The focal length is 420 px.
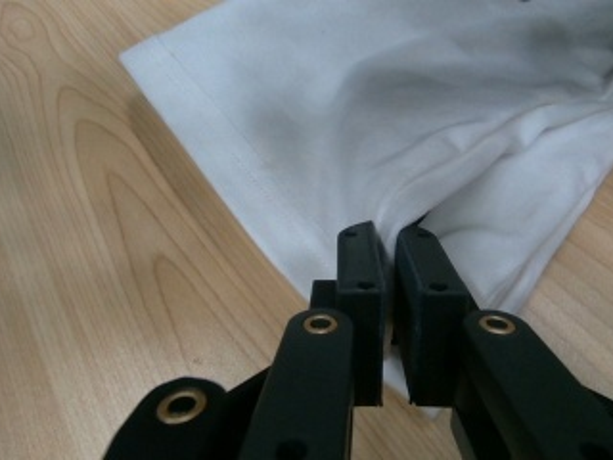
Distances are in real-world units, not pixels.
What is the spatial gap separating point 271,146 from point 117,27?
0.443 feet

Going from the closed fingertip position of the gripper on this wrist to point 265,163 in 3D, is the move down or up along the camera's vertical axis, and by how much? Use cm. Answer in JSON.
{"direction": "up", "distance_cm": 3.4}

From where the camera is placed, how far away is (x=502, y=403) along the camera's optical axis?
55mm

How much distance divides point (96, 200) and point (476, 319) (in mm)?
155

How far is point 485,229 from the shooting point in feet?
0.404

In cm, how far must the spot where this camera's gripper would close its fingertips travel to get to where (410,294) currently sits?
2.8

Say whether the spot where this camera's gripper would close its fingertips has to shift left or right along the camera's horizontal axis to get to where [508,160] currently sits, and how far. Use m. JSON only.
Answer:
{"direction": "right", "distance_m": 0.053}

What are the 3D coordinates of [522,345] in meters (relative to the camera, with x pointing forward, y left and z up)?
(0.064, -0.035, -0.019)

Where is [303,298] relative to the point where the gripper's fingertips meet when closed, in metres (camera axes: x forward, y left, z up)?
(0.019, 0.020, -0.013)

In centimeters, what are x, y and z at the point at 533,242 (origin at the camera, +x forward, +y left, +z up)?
(11.8, -6.8, -0.4)

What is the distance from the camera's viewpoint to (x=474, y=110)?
0.156m

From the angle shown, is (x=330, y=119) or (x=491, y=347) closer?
(x=491, y=347)

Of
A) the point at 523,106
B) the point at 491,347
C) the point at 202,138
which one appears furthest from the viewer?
the point at 202,138

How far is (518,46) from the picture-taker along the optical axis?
165 mm

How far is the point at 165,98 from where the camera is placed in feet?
0.608

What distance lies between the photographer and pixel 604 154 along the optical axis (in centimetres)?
14.4

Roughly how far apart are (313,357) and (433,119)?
11.9 cm

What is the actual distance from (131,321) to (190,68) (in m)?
0.113

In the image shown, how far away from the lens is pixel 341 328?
0.072 m

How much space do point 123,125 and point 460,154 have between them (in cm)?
14.7

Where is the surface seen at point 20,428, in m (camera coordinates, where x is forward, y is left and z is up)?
(0.132, 0.086, -0.060)

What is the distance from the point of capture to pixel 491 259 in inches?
4.47

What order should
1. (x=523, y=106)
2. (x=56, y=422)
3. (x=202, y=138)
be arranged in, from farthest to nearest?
(x=202, y=138) > (x=523, y=106) > (x=56, y=422)

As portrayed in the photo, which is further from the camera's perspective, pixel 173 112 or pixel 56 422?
pixel 173 112

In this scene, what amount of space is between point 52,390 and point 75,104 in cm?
13.3

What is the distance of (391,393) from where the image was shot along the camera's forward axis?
10.5cm

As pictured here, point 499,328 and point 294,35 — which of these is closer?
point 499,328
